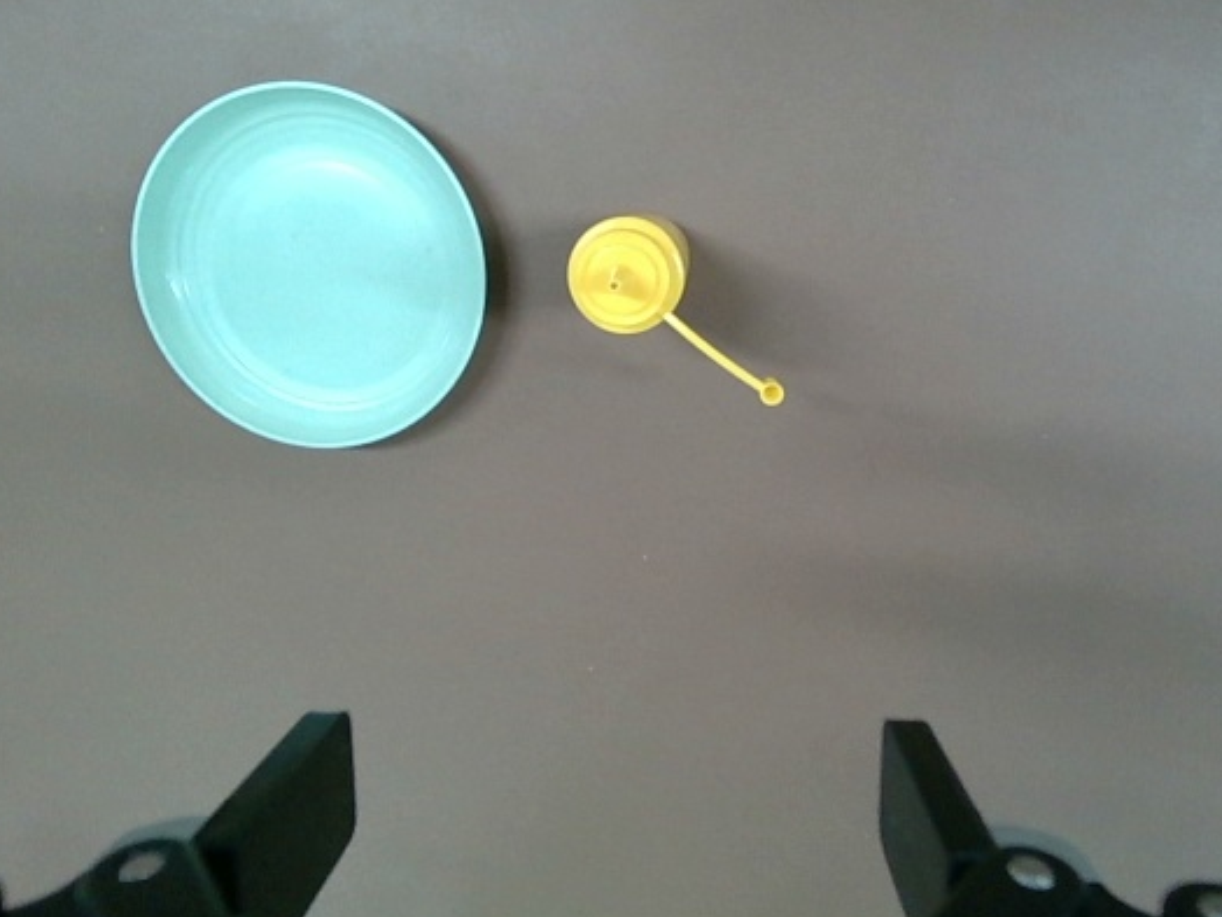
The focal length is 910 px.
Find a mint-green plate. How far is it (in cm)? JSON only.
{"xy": [308, 241], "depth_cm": 50.7}
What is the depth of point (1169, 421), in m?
0.51
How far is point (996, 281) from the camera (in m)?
0.49
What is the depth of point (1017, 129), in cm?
47.7
